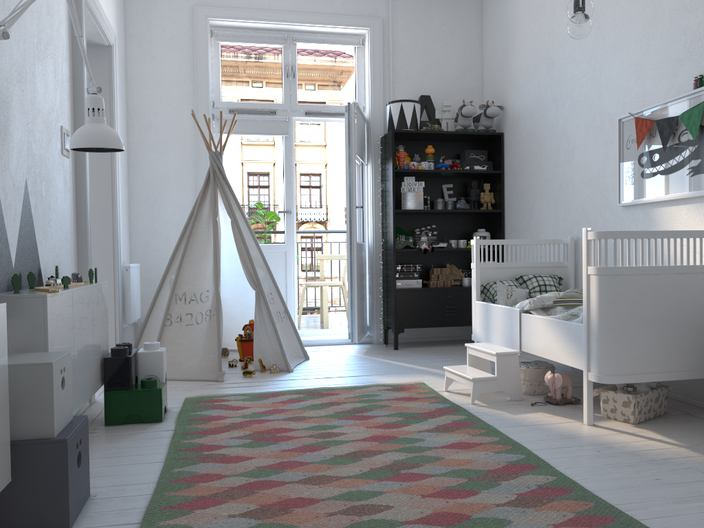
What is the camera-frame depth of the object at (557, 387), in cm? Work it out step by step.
Opposite edges: (544, 399), (579, 399)
Real size parallel to the image plane: about 17.4 cm
Size in pixels = 579 - 544 = 35 px
Focal length: about 610 px
Depth = focal length * real size / size in pixels = 610 * 17.4 / 35 = 303.3 cm
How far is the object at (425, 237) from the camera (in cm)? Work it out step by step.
Opposite edges: (427, 225), (427, 249)
Real size parallel to the image plane: about 19.0 cm
Size in pixels = 249 - 225 = 24 px
Depth = focal length * real size / size in pixels = 610 * 19.0 / 24 = 482.9 cm
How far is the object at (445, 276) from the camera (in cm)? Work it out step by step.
Opposite edges: (427, 281), (468, 277)
Real size parallel to the image plane: about 33.1 cm
Size in pixels = sqrt((468 - 427)^2 + (281 - 277)^2) = 41 px
Depth = focal length * real size / size in pixels = 610 * 33.1 / 41 = 492.5 cm
